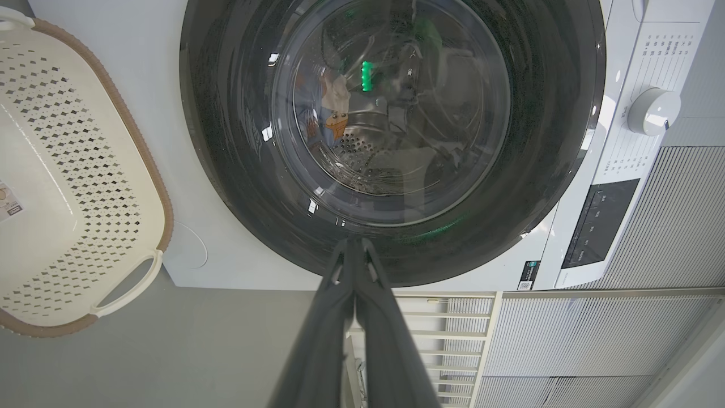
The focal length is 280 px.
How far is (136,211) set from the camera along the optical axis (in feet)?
1.260

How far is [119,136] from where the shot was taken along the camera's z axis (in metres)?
0.344

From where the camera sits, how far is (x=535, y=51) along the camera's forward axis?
0.266 m

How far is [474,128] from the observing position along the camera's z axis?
1.131 ft

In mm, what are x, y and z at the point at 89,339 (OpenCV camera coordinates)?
(-394, 208, 383)

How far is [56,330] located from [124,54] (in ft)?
1.029

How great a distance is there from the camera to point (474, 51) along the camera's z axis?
0.990 feet

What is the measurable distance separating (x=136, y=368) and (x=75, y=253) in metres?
0.242

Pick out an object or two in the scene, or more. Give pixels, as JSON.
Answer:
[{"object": "control knob", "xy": [651, 110]}]

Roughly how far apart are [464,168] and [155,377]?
2.133 ft

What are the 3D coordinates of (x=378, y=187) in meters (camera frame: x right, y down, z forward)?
(0.029, -0.014, 0.422)

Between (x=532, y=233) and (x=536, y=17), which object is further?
(x=532, y=233)

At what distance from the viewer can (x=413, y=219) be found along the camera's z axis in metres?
0.392

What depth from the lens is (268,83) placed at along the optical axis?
320 millimetres

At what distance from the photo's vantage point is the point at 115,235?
14.73 inches

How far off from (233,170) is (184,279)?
0.306 metres

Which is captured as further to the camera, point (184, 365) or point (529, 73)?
point (184, 365)

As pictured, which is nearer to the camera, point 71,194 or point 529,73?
point 529,73
